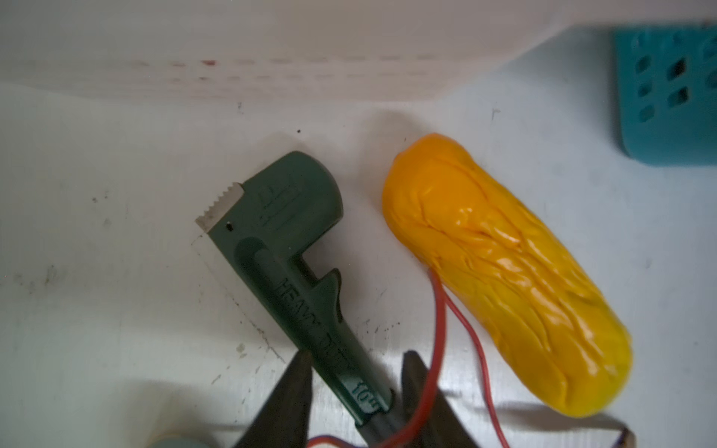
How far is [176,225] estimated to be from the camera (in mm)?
135

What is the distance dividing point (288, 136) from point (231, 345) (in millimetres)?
108

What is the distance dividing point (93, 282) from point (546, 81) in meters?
0.26

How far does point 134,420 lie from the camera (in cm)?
13.2

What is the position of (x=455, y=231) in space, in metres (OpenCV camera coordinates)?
(0.035, 0.003, 0.091)

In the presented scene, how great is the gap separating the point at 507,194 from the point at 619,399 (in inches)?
5.08

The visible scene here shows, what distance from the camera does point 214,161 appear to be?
0.14 metres

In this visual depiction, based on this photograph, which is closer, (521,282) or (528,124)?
(521,282)

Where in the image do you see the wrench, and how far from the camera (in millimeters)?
[279,232], 112 millimeters

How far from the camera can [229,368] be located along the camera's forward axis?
5.19 inches

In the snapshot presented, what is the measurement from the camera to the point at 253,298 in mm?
133

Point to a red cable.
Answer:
(441, 317)

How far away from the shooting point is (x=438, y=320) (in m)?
0.13

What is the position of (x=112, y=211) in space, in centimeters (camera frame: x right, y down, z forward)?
(-13.3, -0.6, 13.5)

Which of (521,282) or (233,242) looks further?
(233,242)

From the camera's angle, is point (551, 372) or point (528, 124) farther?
point (528, 124)

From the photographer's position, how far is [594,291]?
0.09 metres

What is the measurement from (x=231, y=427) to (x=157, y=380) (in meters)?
0.05

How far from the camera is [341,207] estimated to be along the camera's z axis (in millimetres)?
118
